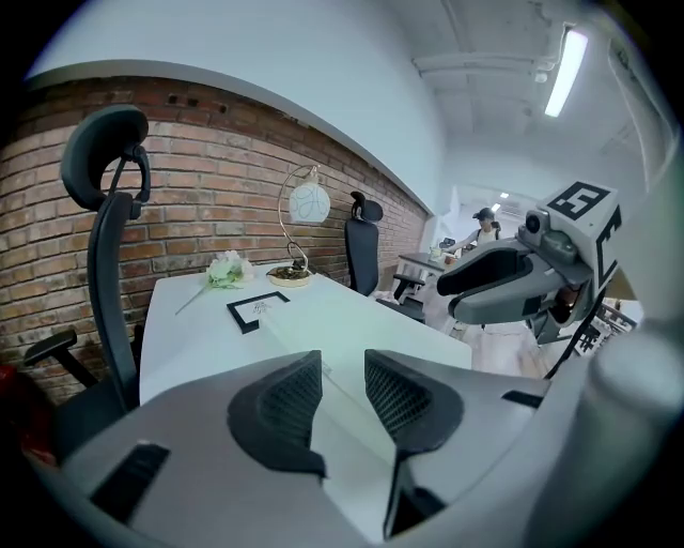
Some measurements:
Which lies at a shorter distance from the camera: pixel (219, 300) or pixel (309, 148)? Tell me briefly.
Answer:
Pixel (219, 300), it seems.
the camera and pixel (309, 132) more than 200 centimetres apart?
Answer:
No.
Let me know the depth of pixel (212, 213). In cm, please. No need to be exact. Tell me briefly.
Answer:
It's about 48 centimetres away.
